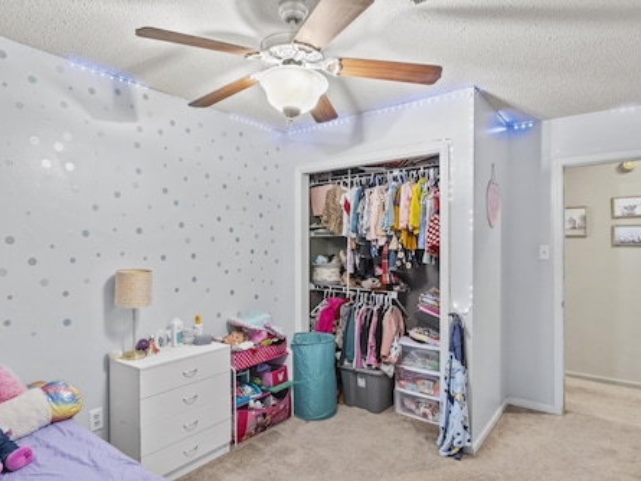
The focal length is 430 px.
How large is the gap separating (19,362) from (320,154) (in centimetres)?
250

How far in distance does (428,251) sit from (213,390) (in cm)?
177

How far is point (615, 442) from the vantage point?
296cm

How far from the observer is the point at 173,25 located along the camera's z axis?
201cm

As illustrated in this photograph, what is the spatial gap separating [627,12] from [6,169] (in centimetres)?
300

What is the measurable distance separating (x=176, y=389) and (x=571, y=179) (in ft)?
13.7

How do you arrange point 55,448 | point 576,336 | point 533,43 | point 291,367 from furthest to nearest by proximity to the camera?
point 576,336
point 291,367
point 533,43
point 55,448

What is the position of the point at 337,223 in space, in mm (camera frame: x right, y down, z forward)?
(142, -138, 3679)

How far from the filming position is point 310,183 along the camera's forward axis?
4.01 meters

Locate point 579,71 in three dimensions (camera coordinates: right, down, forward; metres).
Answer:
(1.51, -0.98, 2.58)

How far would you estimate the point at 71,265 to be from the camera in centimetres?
237

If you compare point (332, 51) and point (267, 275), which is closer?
point (332, 51)

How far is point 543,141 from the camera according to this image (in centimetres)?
358

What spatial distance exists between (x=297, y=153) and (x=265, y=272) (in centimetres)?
107

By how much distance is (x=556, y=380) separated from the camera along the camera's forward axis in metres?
3.51

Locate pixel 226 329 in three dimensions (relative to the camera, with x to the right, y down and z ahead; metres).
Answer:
(-0.72, 0.68, 3.26)

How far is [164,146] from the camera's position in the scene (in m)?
2.85

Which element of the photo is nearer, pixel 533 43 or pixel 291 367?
pixel 533 43

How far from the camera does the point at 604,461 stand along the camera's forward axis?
270 cm

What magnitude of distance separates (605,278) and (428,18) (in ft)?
11.4

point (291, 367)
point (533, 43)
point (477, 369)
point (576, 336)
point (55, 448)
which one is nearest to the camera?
point (55, 448)

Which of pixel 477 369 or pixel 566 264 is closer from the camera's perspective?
pixel 477 369

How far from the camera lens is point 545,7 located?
6.28 feet
